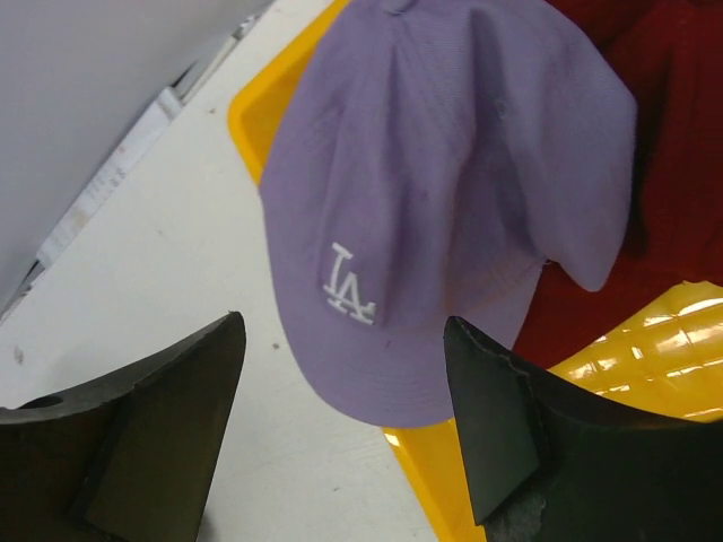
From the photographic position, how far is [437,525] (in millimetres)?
283

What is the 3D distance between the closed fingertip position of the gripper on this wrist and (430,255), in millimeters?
66

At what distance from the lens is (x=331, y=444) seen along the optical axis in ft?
1.282

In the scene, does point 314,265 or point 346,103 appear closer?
point 346,103

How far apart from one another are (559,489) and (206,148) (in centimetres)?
38.3

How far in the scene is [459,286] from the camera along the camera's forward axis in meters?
0.218

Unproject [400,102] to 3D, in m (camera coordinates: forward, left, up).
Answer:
(0.168, -0.015, 0.067)

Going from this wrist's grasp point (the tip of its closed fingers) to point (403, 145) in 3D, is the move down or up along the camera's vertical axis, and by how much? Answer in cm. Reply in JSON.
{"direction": "up", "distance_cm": 6.8}

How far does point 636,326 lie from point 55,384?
2.218 ft

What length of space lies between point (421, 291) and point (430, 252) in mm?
24

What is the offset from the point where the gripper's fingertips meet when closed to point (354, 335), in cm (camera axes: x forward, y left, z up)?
(10.5, -0.2, -1.7)

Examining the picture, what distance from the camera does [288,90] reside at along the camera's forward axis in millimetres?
269

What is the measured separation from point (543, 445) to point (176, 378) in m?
0.074

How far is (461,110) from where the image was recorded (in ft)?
0.520

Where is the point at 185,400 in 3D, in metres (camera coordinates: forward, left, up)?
(0.100, 0.040, -0.028)

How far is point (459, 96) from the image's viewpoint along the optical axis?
15.7 centimetres

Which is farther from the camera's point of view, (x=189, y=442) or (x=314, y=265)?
(x=314, y=265)

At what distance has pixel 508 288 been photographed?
0.232m

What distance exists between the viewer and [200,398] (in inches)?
4.29

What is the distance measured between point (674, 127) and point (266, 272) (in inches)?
11.73

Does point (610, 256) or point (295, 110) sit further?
point (295, 110)

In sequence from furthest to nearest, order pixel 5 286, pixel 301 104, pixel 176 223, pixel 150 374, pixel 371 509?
1. pixel 5 286
2. pixel 176 223
3. pixel 371 509
4. pixel 301 104
5. pixel 150 374

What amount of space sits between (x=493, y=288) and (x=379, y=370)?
0.084 m

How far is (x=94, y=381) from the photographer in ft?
0.295

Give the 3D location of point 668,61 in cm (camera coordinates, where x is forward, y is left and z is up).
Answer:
(16.0, -11.2, 7.9)

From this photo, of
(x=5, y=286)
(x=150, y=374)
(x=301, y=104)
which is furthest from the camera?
(x=5, y=286)

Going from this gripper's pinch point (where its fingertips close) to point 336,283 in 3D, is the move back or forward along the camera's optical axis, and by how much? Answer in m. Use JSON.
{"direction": "forward", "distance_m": 0.078}
